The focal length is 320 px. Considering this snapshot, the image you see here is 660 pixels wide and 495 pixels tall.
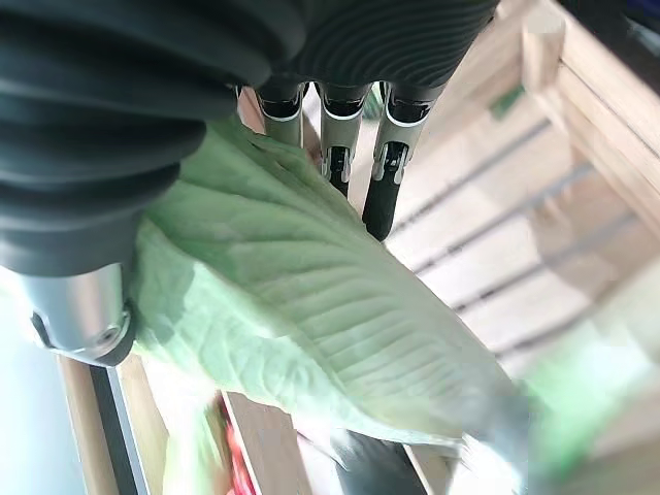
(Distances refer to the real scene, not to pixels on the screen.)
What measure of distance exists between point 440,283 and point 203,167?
1.693ft

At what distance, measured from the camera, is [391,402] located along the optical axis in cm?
12.6

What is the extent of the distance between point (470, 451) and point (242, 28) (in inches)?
6.09

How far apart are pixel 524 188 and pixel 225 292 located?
1.753ft

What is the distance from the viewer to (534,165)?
1.570 feet

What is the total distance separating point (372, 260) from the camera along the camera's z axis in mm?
113

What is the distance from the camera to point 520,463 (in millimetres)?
161

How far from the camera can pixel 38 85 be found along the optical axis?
42mm

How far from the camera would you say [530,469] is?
17.3 centimetres

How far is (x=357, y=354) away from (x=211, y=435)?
17.89 inches

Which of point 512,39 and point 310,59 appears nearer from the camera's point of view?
point 310,59

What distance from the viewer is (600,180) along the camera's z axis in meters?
0.426

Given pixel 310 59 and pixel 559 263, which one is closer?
pixel 310 59

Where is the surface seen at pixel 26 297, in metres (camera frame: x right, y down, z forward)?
(-0.056, 0.007, 0.065)

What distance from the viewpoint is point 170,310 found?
91 mm

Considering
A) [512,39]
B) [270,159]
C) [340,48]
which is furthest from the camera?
[512,39]

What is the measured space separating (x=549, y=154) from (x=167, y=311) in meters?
0.562

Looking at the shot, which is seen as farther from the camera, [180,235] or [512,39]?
[512,39]

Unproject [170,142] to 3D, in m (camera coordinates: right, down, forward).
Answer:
(-0.024, -0.021, 0.056)

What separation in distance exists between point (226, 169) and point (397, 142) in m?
0.072

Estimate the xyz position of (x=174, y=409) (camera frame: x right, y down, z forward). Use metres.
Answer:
(-0.204, 0.217, 0.487)

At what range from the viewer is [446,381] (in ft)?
0.441

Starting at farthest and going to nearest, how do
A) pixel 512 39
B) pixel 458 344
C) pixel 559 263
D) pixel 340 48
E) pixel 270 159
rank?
1. pixel 559 263
2. pixel 512 39
3. pixel 458 344
4. pixel 270 159
5. pixel 340 48
